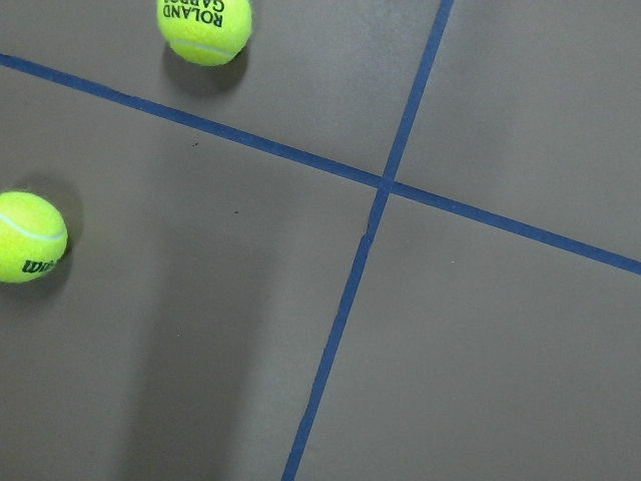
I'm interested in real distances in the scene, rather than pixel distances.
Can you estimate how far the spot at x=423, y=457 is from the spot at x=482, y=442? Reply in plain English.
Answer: The spot at x=482, y=442 and the spot at x=423, y=457 sit about 5.0cm from each other.
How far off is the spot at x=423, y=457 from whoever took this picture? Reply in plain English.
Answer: Measured from the camera, the spot at x=423, y=457 is 38.3cm away.
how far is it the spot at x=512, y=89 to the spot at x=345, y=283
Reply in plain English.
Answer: The segment joining the spot at x=512, y=89 and the spot at x=345, y=283 has a length of 21.1cm.
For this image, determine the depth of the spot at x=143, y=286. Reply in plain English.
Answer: The spot at x=143, y=286 is at a depth of 38.2cm.
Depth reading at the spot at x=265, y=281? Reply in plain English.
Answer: In this image, the depth of the spot at x=265, y=281 is roughly 38.2cm.
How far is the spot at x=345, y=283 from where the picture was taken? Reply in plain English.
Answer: The distance from the camera to the spot at x=345, y=283 is 38.2cm.
